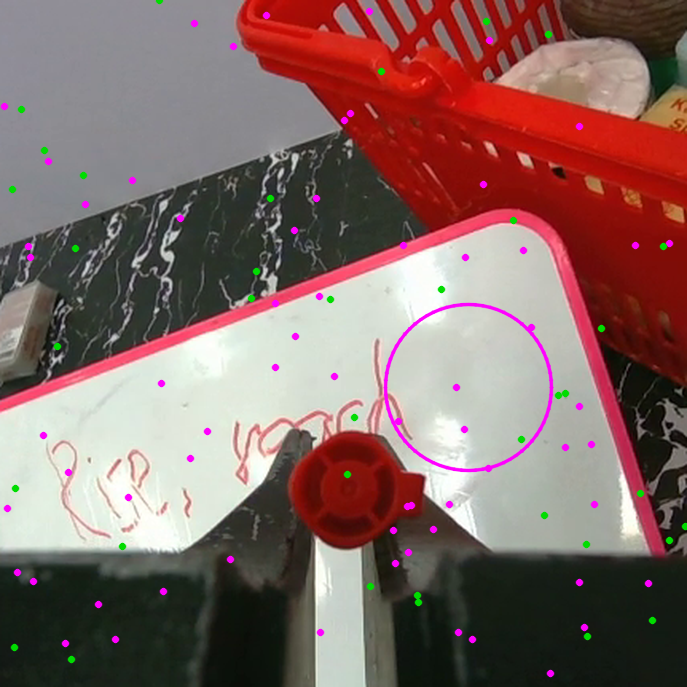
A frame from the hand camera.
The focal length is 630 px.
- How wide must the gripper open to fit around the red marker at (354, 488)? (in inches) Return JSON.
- {"result_in": 0.7}
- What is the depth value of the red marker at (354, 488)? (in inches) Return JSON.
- {"result_in": 3.6}
